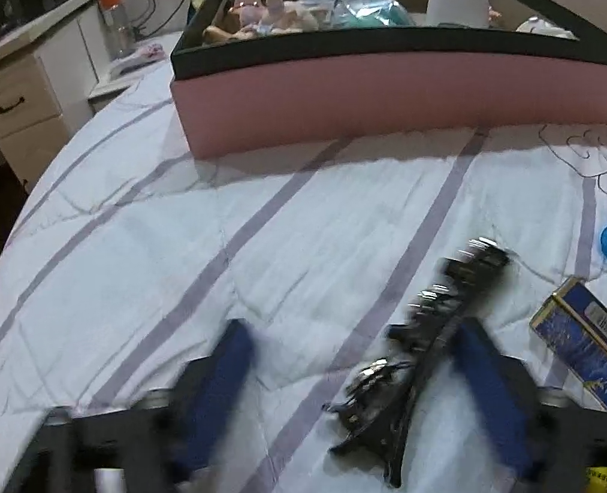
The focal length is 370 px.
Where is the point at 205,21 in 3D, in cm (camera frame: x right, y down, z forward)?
(-6.8, -14.2, 20.0)

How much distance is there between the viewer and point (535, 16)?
22.8 centimetres

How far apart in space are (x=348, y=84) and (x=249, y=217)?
0.077 m

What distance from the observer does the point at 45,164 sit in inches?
35.03

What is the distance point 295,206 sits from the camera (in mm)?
154

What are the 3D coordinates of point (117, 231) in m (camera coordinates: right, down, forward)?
(-0.086, -0.006, 0.154)

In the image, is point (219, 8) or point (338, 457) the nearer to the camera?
point (338, 457)

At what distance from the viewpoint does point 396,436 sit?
0.089 meters

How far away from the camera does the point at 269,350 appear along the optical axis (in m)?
0.116

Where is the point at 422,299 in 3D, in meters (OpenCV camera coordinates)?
(0.040, 0.018, 0.121)

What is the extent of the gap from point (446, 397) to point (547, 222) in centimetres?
9.3

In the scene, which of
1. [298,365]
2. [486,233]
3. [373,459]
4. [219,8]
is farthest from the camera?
[219,8]

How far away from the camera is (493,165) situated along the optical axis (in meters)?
0.161

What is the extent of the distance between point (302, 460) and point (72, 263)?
4.98 inches

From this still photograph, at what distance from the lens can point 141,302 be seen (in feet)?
0.426

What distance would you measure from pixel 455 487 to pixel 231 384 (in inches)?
2.76

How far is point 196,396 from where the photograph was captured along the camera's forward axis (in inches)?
3.18

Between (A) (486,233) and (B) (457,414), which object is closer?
(B) (457,414)

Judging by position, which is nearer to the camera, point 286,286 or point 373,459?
point 373,459

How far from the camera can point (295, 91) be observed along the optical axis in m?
0.161

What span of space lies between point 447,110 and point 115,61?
1.219 metres

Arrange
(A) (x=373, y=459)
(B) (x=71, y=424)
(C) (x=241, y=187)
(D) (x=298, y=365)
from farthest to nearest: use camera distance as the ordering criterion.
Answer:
(C) (x=241, y=187)
(D) (x=298, y=365)
(A) (x=373, y=459)
(B) (x=71, y=424)

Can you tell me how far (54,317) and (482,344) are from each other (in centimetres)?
15.9
